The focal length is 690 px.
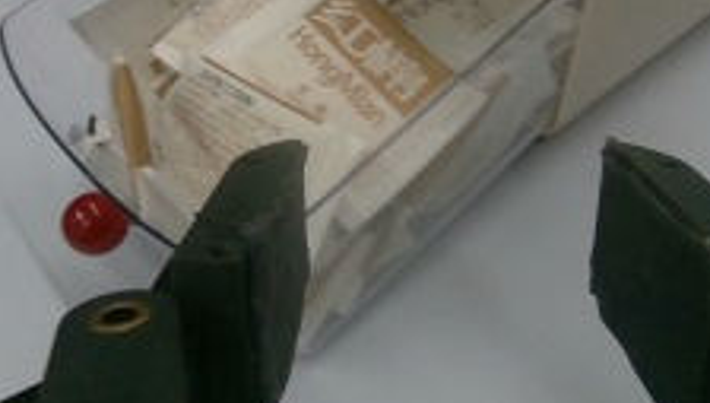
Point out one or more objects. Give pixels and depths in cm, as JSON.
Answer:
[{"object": "sachet", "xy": [343, 58], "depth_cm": 18.1}]

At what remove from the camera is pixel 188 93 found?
0.186 m

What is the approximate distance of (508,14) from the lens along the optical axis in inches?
7.78

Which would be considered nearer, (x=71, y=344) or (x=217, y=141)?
(x=71, y=344)

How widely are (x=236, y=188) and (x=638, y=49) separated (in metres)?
0.179

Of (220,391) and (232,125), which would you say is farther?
(232,125)

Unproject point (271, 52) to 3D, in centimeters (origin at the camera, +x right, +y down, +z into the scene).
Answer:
(-2.3, -4.1, 18.8)

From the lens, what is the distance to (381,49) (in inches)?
7.07

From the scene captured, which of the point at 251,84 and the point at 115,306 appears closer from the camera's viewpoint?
the point at 115,306

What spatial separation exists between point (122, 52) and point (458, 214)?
118 mm

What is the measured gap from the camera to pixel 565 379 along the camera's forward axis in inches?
7.37

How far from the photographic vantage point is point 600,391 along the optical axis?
18.5cm

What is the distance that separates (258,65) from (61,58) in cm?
6.6

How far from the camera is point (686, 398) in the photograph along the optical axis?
0.253 ft

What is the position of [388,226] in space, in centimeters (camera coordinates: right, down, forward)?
(0.9, 0.6, 18.3)

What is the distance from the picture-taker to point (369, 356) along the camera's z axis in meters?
0.194

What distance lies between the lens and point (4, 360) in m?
0.199
